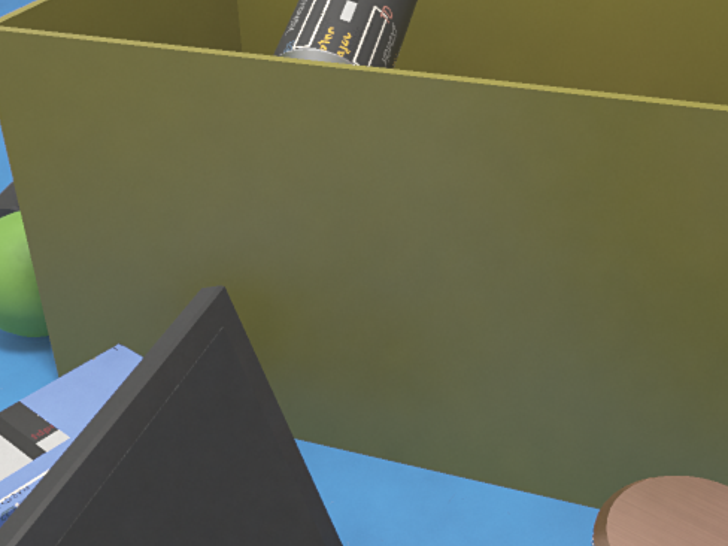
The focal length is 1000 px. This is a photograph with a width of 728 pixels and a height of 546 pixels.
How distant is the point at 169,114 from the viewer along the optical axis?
47.4 centimetres

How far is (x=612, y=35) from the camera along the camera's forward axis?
2.085ft

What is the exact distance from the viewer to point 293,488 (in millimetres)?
306

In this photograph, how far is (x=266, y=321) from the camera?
521mm

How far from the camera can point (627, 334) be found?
1.468 ft

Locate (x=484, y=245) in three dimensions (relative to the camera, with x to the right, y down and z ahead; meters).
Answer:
(0.054, -0.013, 0.450)

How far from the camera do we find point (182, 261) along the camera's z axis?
20.47 inches

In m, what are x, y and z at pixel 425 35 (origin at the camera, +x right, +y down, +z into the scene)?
(0.042, -0.163, 0.681)

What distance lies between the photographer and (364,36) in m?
0.54

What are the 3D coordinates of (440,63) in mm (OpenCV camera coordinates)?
(53, -145, 688)

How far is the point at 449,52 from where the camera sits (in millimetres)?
682

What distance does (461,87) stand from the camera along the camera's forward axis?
0.41 m
